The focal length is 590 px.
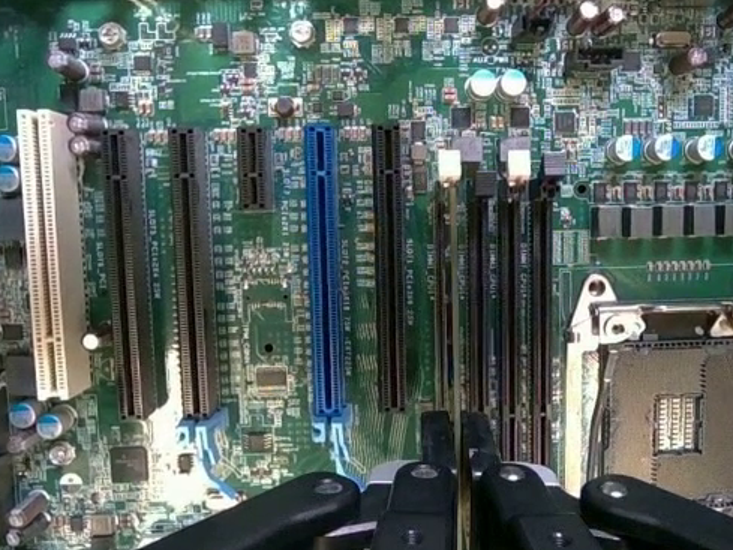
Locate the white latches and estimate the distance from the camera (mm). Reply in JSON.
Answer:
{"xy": [451, 164], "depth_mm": 171}

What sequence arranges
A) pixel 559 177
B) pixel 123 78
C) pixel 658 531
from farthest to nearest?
pixel 123 78, pixel 559 177, pixel 658 531

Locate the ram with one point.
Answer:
(457, 334)

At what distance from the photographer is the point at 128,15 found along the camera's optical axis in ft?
0.61

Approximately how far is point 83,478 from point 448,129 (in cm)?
16.6

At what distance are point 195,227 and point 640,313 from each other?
0.478 feet

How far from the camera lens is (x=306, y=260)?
0.632 ft

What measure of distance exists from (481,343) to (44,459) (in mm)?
148

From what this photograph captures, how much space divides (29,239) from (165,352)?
0.05 metres

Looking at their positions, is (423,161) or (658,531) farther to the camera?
(423,161)

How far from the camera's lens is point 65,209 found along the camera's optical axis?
0.18 metres

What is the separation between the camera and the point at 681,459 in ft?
0.63

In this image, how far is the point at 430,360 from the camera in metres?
0.19

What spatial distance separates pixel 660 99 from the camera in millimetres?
184

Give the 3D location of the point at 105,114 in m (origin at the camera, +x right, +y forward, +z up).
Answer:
(-0.082, 0.190, 0.051)

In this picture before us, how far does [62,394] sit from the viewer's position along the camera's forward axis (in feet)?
0.60

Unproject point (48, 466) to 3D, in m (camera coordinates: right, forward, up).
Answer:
(-0.104, 0.201, -0.063)

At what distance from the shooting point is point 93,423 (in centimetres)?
19.9

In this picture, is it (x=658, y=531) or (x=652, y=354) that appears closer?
(x=658, y=531)

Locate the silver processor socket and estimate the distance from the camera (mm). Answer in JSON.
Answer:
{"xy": [675, 409], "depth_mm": 192}
